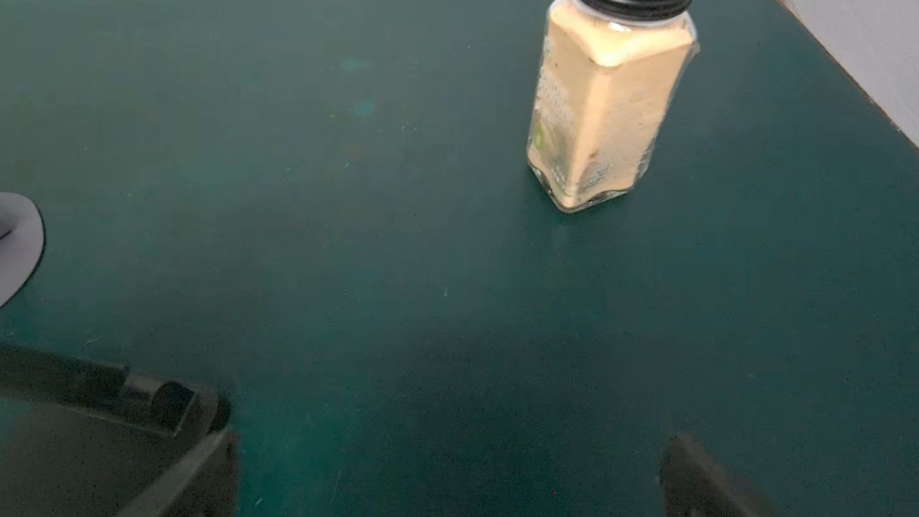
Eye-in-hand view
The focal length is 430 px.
**Is the spice bottle at (621, 33) on the gripper's right or left side?
[A] left
[B] right**
[B] right

**In the gripper's camera frame: up or down to point at the spice bottle at (621, 33)?
[A] down
[B] up**
[B] up

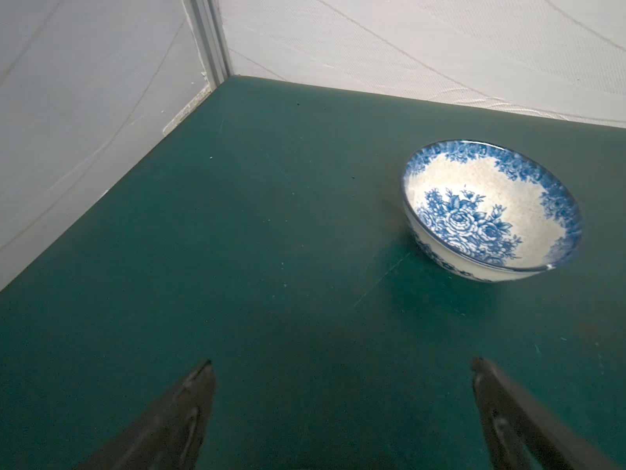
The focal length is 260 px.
**Is the blue-and-white bowl at (494, 216) on the gripper's right or left side?
[A] left
[B] right**
[B] right

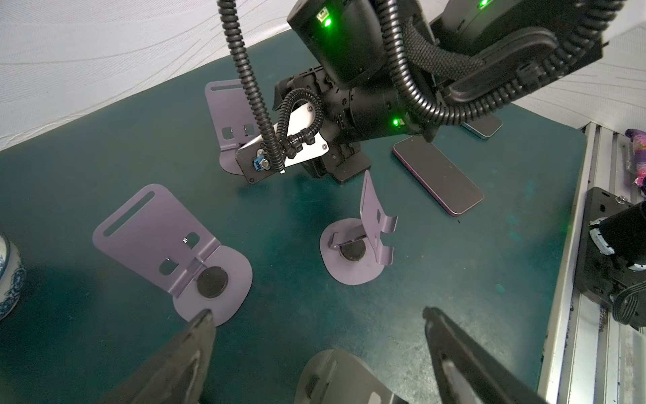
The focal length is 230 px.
**Is the phone at (445, 181) on the gripper's right or left side?
[A] left
[B] right**
[B] right

